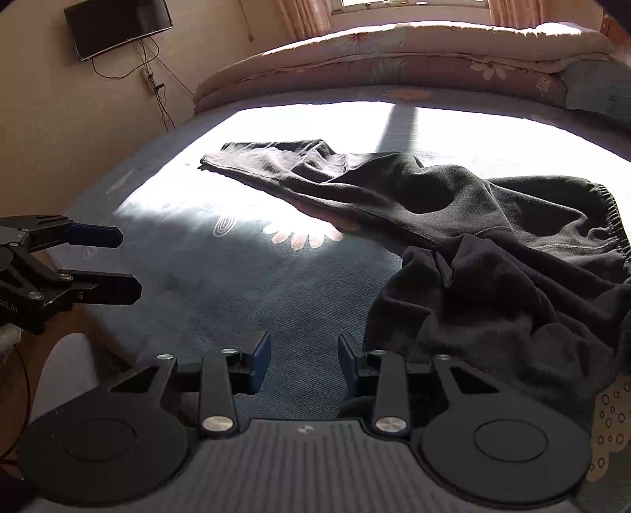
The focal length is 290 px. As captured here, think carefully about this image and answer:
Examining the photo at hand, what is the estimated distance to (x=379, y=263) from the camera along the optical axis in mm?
291

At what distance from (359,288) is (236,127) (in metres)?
0.722

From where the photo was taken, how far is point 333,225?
349mm

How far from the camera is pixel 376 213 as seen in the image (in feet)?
1.080

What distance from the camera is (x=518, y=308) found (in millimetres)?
182

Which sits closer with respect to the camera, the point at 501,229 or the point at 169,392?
the point at 169,392

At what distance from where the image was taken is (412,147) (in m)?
0.452

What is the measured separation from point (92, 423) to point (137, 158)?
46.33 inches

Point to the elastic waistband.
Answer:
[609, 213]

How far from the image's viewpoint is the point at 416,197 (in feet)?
1.072

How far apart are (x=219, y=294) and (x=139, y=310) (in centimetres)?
12.1

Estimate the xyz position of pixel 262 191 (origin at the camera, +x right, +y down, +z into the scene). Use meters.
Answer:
(-0.072, -0.126, 0.450)

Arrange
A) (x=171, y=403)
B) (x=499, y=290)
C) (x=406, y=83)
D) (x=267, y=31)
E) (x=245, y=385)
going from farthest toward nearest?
(x=267, y=31) → (x=406, y=83) → (x=499, y=290) → (x=245, y=385) → (x=171, y=403)

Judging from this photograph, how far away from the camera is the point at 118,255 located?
0.449 metres

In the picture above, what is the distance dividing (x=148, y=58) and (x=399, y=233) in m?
2.063

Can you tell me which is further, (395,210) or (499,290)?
(395,210)

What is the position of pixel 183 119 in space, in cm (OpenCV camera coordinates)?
(-85.7, -104.8, 171.3)

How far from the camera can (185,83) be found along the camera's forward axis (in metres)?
1.651
